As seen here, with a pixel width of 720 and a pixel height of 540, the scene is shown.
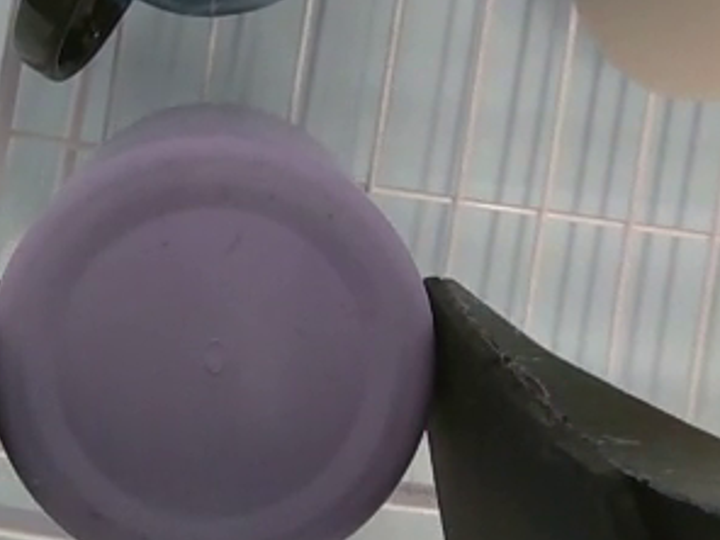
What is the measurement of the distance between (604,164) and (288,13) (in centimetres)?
11.8

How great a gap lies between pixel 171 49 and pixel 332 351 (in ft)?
0.680

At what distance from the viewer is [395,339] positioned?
0.410 feet

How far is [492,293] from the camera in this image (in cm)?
33.1

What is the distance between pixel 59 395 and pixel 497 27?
240 mm

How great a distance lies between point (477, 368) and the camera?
0.117 meters

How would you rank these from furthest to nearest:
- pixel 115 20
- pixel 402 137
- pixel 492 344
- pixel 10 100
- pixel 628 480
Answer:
pixel 402 137 > pixel 10 100 > pixel 115 20 > pixel 492 344 > pixel 628 480

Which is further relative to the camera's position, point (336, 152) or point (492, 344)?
point (336, 152)

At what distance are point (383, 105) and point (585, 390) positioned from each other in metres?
0.224

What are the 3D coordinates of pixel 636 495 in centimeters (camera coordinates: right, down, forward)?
(2.0, 1.6, 7.5)

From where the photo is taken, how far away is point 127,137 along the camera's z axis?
0.130 metres

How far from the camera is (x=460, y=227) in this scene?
327mm

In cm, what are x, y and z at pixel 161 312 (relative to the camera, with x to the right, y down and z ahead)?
(-2.5, 0.5, 11.9)

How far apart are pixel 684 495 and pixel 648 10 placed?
206mm

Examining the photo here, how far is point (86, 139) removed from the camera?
302 mm

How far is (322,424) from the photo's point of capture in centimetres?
12.4

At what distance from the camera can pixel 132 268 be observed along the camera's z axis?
118mm

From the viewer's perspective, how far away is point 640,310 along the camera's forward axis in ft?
1.116

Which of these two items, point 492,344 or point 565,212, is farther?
point 565,212

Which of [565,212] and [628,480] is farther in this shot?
[565,212]

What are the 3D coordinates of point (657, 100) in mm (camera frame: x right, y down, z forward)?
(100, -58, 335)

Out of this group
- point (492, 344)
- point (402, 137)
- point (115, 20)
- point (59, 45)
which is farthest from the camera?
point (402, 137)
